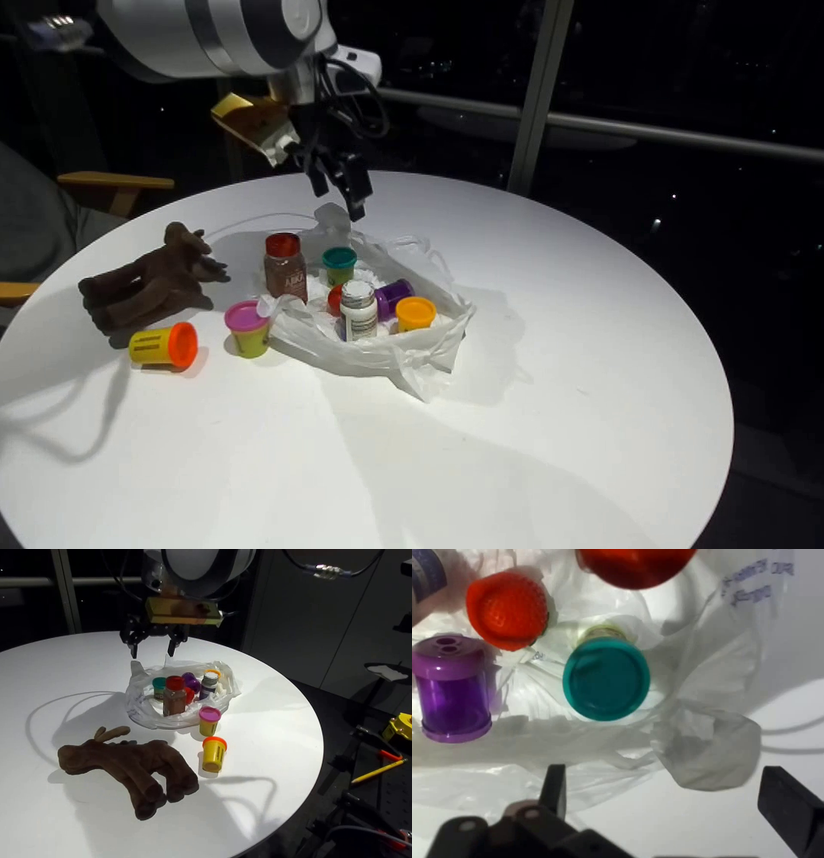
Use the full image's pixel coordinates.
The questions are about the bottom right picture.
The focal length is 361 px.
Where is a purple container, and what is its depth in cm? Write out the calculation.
Pixel: (451, 691)
Edges: (445, 634), (466, 741)
Apparent size = √((466 − 445)² + (741 − 634)²) = 109 px
Physical size ≈ 6.9 cm
Depth = focal length × physical size / apparent size = 361 × 6.9 / 109 = 22.9 cm
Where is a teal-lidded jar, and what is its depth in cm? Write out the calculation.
Pixel: (605, 679)
Edges: (573, 708), (635, 646)
Apparent size = √((635 − 573)² + (708 − 646)²) = 88 px
Physical size ≈ 5.0 cm
Depth = focal length × physical size / apparent size = 361 × 5.0 / 88 = 20.5 cm
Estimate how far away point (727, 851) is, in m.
0.408
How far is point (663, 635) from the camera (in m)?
0.241
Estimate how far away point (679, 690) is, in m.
0.196
